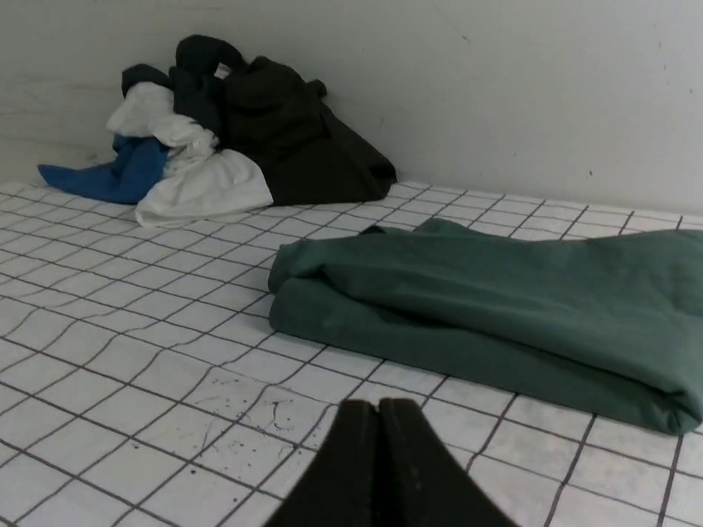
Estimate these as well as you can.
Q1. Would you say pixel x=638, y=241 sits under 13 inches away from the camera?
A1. no

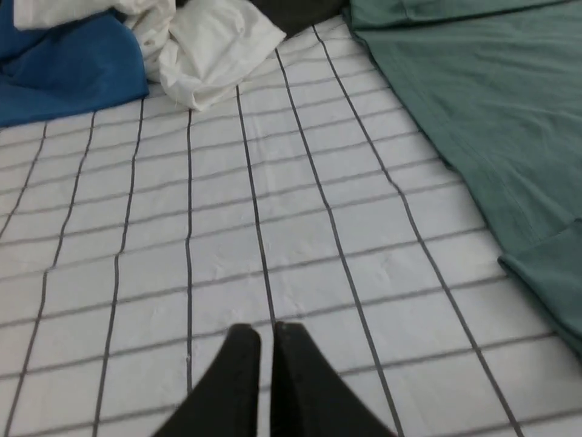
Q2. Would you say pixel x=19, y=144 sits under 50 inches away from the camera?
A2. yes

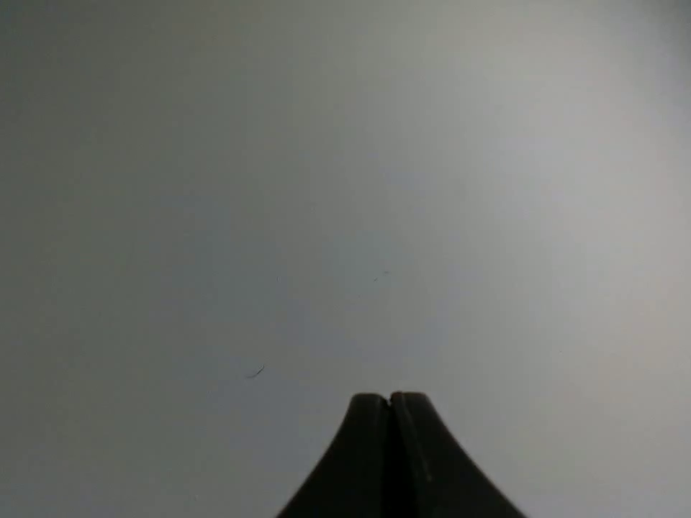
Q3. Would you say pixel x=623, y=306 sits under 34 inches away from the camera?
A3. yes

